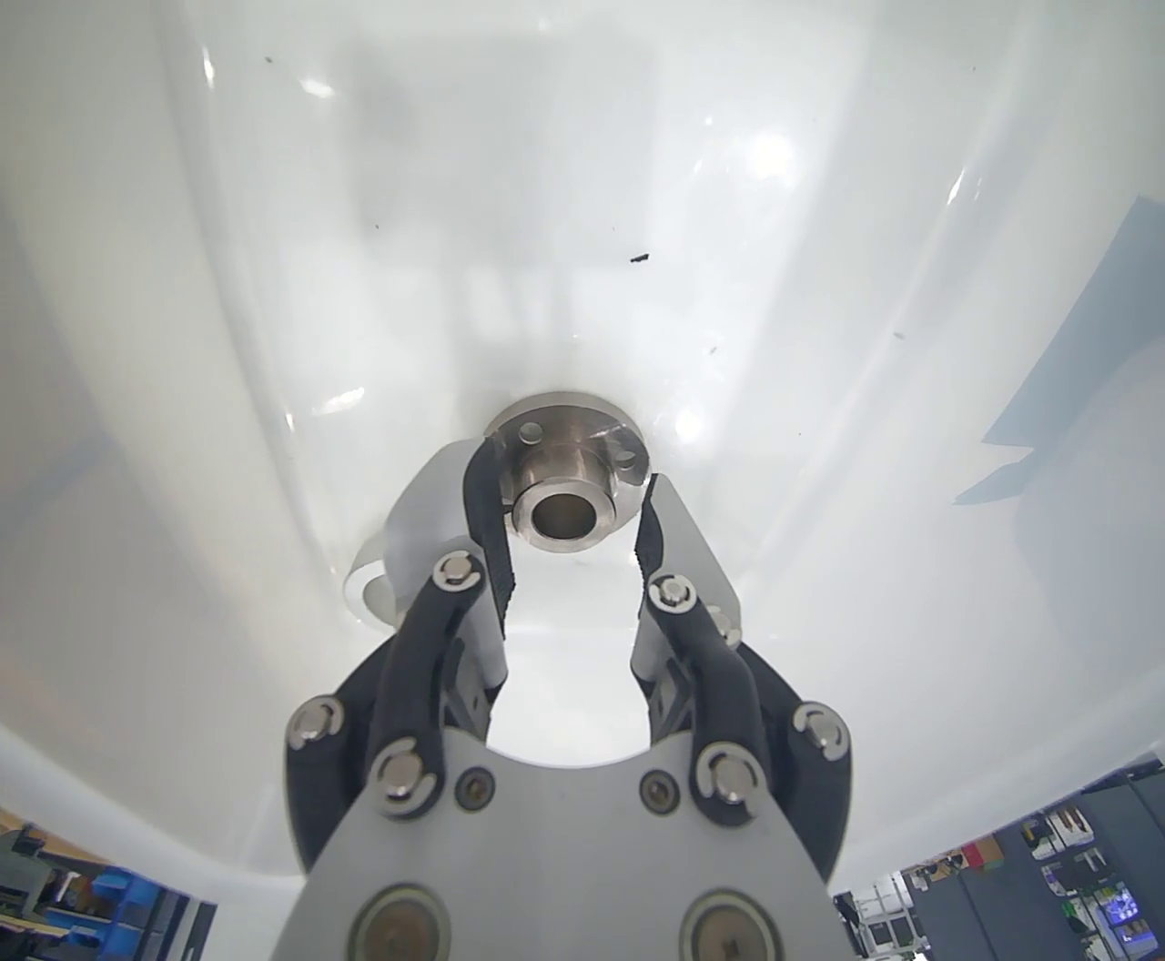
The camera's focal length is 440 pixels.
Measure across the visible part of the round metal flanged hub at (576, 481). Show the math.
Actual span ≈ 4.7 cm
Opposite edges: (553, 393), (593, 544)
Span in the image = √((593 − 553)² + (544 − 393)²) = 156 px
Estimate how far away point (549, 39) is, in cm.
7.9
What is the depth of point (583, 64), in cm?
8.1
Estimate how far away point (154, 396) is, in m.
0.12
